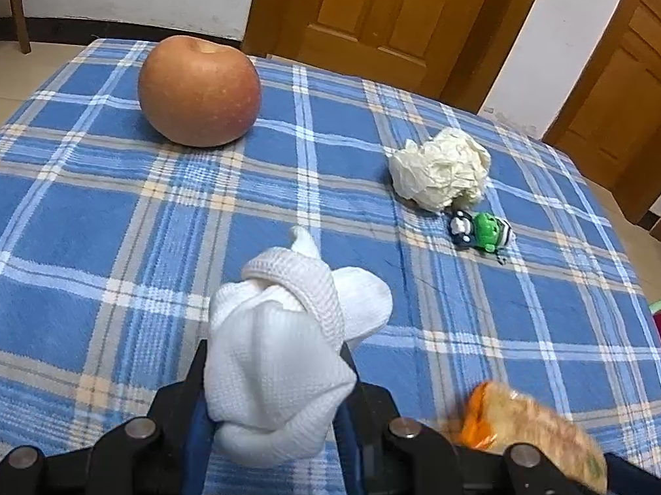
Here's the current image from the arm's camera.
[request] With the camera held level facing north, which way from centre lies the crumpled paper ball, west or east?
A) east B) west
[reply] A) east
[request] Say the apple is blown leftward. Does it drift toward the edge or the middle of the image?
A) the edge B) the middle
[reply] A) the edge
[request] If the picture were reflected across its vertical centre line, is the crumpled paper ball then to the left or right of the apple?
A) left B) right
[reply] A) left
